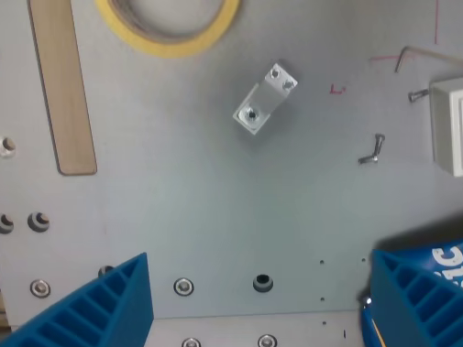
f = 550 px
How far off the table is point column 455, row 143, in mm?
Its height is 43 millimeters.
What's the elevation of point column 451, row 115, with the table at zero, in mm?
It's 41 millimeters up.
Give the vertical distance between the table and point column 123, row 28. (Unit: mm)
It's 52 millimeters up.
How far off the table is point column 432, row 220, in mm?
Its height is 0 millimeters.
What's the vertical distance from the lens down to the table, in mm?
The camera is at 436 millimeters.
